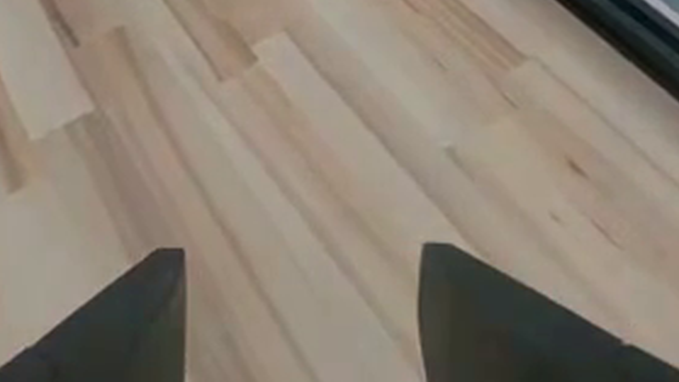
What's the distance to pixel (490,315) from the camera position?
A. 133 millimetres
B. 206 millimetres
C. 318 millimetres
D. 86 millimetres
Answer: D
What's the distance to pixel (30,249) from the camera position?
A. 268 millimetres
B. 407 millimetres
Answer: B
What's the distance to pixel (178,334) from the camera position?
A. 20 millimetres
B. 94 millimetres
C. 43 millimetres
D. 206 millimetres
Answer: B
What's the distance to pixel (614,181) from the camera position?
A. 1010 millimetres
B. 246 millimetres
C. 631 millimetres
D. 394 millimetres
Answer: D
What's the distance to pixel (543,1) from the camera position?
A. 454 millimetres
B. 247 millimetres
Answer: A
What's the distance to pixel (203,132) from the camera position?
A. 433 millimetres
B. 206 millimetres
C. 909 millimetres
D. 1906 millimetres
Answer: A
